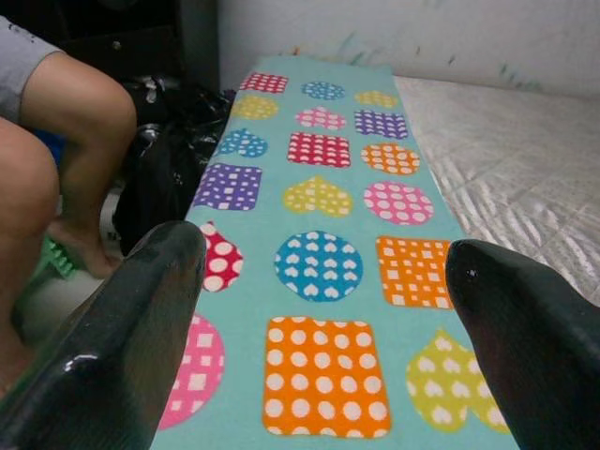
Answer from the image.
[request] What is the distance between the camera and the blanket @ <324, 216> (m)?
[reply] 0.649 meters.
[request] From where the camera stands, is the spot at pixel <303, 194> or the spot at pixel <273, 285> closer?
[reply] The spot at pixel <273, 285>.
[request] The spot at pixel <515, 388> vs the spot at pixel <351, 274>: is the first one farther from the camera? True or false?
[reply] False.
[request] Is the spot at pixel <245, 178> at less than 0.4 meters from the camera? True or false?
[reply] False.
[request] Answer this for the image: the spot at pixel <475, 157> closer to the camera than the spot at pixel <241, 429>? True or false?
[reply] False.
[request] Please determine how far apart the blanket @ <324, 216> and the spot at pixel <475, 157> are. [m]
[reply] 0.457 meters.
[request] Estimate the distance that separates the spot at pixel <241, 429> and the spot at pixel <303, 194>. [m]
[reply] 0.411 meters.
